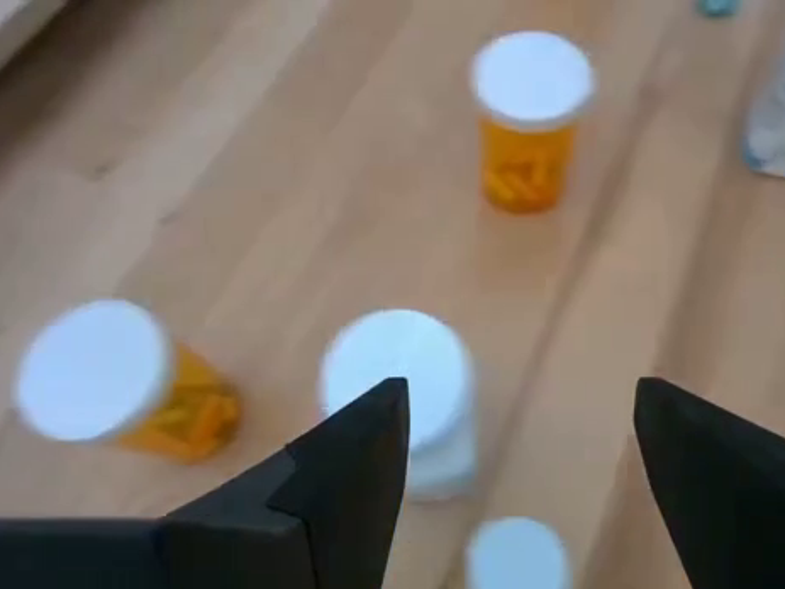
What distance lies between the orange pill bottle seen at (119,382) and the tips of the gripper? Use centimeters. Digits only. Answer: 12.5
